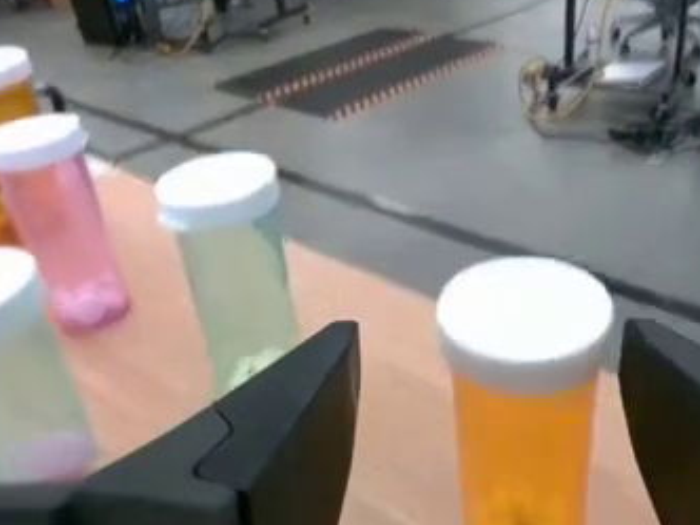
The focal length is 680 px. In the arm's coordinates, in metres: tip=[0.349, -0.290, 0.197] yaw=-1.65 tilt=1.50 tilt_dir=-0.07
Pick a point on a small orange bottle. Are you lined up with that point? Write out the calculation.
Small orange bottle: at (523, 424)
Where the gripper would land if lowered straight down: (494, 349)
Offset right in the image ≈ 0.003 m
Offset up in the image ≈ -0.009 m
Image right, in the arm's axes = (cos(yaw), sin(yaw)) = (cos(-1.65), sin(-1.65)) = (-0.079, -0.997)
Image up, in the arm's axes = (-sin(yaw), cos(yaw)) = (0.997, -0.079)
Move = offset right × image right + offset up × image up = 0.003 × (-0.079, -0.997) + (-0.009) × (0.997, -0.079) = (-0.009, -0.002) m
Target = tip + move = (0.349, -0.290) + (-0.009, -0.002) = (0.340, -0.292) m
Distance to move = √((-0.009)² + (-0.002)²) = 0.009 m
Lined up (within 0.02 m)? 0.009 < 0.02, so yes
